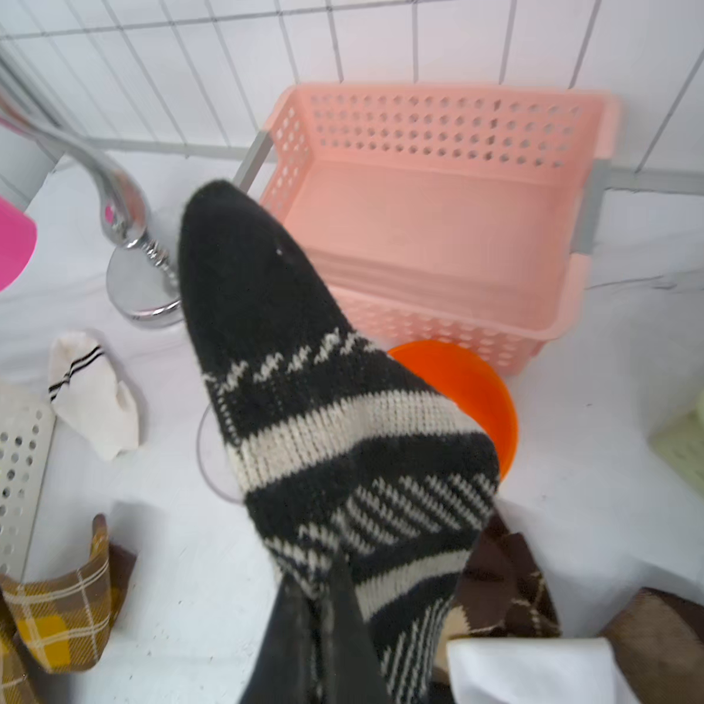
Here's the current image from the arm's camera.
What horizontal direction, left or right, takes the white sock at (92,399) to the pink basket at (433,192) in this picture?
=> Right
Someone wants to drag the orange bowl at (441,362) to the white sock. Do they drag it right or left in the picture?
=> Left
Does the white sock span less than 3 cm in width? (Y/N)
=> N
